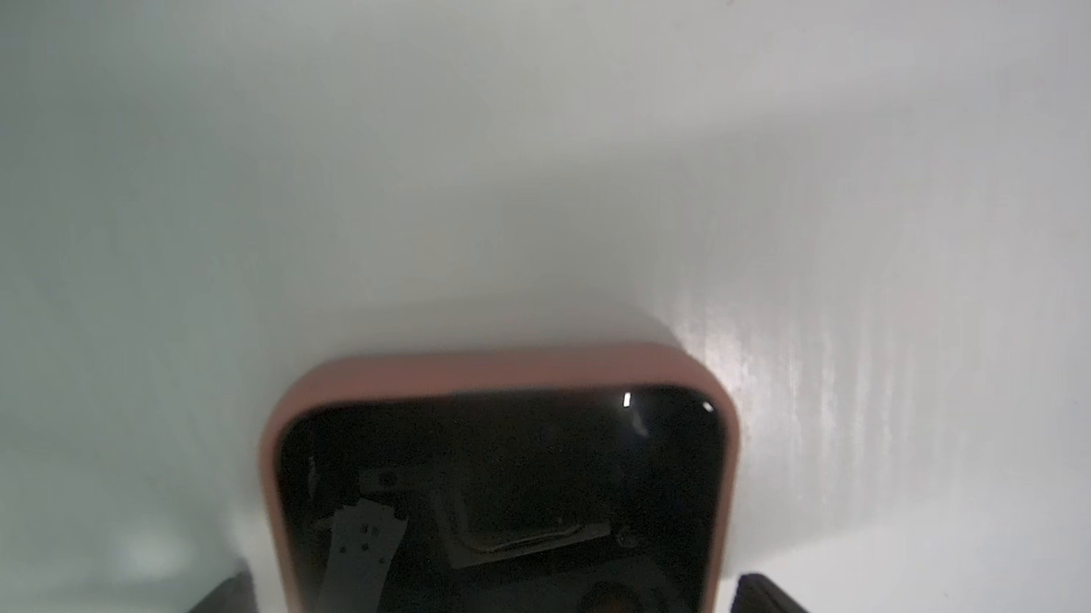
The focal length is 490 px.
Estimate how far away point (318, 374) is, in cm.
7.6
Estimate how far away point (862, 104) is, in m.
0.069
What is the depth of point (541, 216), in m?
0.073
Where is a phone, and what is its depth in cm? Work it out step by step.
Position in the image: (500, 496)
Endpoints: (278, 551), (721, 551)
Span in pixels = 721 - 278 = 443 px
Actual span: about 7.3 cm
Distance from the camera = focal length * actual span / span in pixels = 490 * 7.3 / 443 = 8.1 cm
